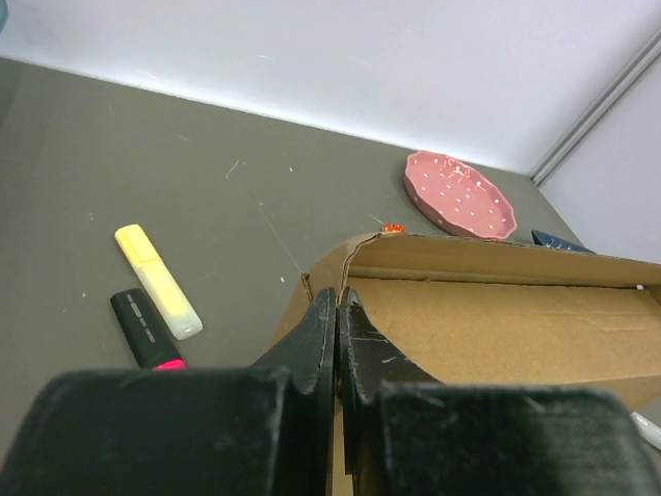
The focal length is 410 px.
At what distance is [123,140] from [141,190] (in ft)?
0.264

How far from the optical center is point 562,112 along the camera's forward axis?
2.530 feet

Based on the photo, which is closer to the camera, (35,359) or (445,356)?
(445,356)

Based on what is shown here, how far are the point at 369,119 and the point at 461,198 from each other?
0.662 feet

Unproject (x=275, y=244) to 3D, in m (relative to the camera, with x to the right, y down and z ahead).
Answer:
(-0.057, -0.003, 0.431)

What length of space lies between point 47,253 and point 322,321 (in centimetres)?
31.4

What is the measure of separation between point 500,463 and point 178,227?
40.2 centimetres

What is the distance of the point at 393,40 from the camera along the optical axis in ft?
1.925

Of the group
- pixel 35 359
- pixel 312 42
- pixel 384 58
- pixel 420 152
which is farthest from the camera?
pixel 420 152

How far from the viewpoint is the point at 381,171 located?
2.024 ft

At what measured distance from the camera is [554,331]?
0.217 m

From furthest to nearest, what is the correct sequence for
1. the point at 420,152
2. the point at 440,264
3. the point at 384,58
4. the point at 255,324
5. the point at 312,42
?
the point at 420,152 > the point at 384,58 > the point at 312,42 > the point at 255,324 > the point at 440,264

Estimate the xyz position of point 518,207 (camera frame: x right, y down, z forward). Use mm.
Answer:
(335, -72, 718)

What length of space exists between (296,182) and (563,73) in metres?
0.538

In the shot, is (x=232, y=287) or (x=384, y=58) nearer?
(x=232, y=287)

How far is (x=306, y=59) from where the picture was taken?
22.81 inches

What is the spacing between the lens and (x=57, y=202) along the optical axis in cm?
36.2

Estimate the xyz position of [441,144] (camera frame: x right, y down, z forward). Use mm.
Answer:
(208, -195, 759)

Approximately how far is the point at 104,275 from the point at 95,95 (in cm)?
26.9

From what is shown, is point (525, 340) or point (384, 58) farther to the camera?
point (384, 58)

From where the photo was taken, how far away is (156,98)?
1.718ft

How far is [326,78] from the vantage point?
23.96 inches

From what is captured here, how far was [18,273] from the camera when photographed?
1.007 feet
